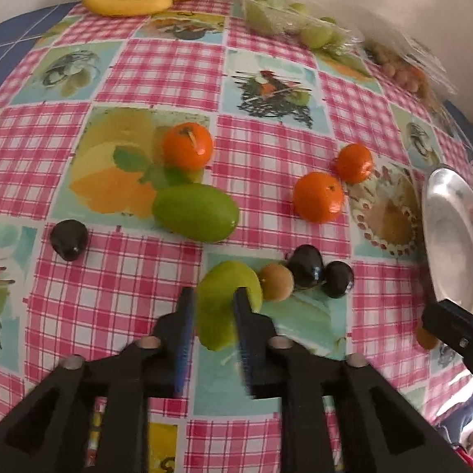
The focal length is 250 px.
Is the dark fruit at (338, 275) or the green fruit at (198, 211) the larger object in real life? the green fruit
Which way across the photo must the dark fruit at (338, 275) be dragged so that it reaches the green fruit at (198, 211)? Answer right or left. left
